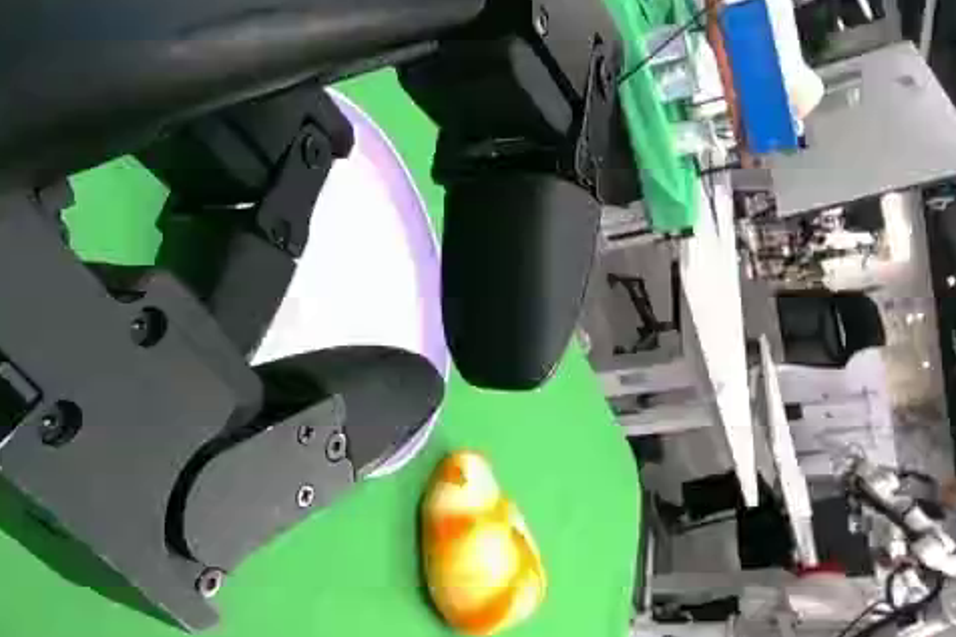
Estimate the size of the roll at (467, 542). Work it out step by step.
Actual size ≈ 9.6 cm
Edges: (433, 473), (509, 625)
Size in the image = √((509 − 433)² + (625 − 473)²) = 170 px
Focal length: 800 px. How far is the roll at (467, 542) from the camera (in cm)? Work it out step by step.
Depth = focal length × actual size ÷ size in the image = 800 × 9.6 ÷ 170 = 45.2 cm
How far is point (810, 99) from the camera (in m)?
1.19
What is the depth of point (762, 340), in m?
2.70
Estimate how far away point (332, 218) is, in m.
0.42
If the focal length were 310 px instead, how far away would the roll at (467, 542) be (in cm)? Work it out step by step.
Depth = focal length × actual size ÷ size in the image = 310 × 9.6 ÷ 170 = 17.5 cm
